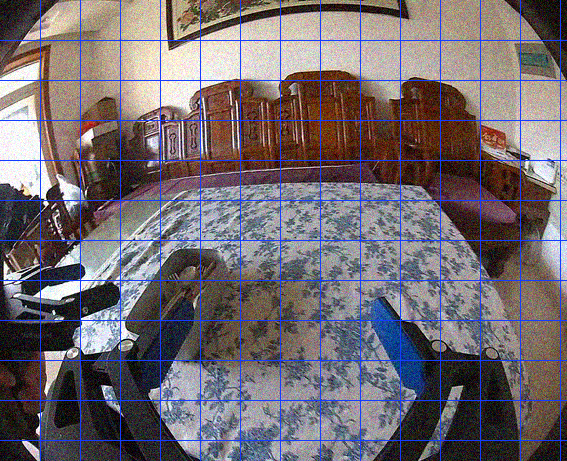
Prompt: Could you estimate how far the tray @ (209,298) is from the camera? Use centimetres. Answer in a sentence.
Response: The image puts the tray @ (209,298) at a depth of 32.6 centimetres.

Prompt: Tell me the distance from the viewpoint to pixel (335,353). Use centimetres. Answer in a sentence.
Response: In this image, the depth of pixel (335,353) is roughly 26.2 centimetres.

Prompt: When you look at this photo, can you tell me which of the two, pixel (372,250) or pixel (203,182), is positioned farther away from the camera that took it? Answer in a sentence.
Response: Between pixel (372,250) and pixel (203,182), the greater distance from the camera belongs to pixel (203,182).

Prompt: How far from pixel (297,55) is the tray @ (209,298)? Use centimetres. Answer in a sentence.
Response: The 3D distance between the tray @ (209,298) and pixel (297,55) comes to 151.9 centimetres.

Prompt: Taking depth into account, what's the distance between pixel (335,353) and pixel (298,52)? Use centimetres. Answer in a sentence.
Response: The vector from pixel (335,353) to pixel (298,52) has a length of 159.9 centimetres.

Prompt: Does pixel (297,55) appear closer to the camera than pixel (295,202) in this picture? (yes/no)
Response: No

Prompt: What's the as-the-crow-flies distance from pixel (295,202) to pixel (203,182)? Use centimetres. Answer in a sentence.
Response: Between pixel (295,202) and pixel (203,182), the distance is 93.2 centimetres.

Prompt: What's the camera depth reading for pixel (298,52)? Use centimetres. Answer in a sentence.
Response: The camera is separated from pixel (298,52) by 105.0 centimetres.

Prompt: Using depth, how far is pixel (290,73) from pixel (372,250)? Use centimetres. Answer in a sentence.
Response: Pixel (290,73) and pixel (372,250) are 133.9 centimetres apart.

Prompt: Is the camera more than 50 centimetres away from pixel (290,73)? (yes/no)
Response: Yes

